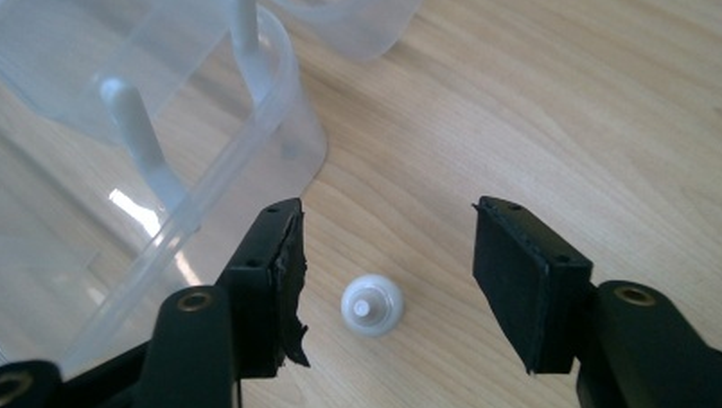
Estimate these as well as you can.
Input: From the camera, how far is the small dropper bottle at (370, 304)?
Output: The z-distance from the camera to the small dropper bottle at (370, 304) is 6.5 in.
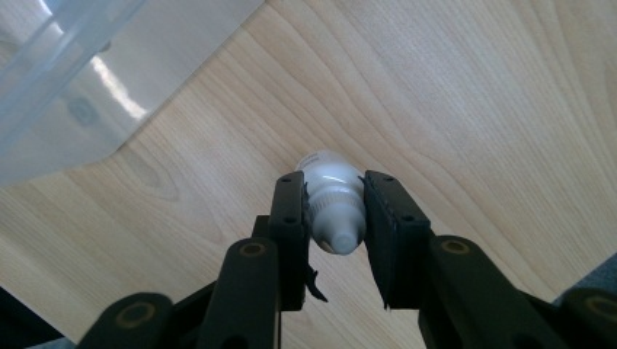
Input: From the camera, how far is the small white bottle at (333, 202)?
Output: The z-distance from the camera to the small white bottle at (333, 202) is 3.7 in.
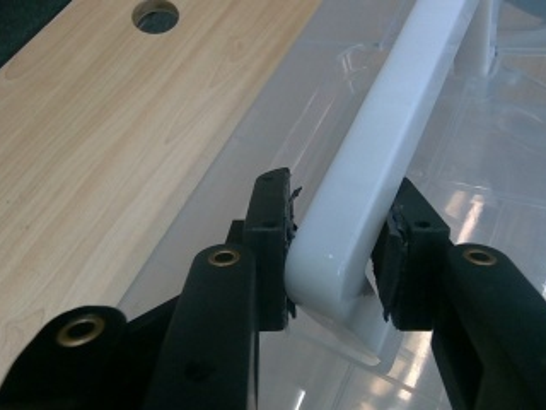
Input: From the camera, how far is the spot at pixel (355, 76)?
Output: The z-distance from the camera to the spot at pixel (355, 76) is 15.5 in.
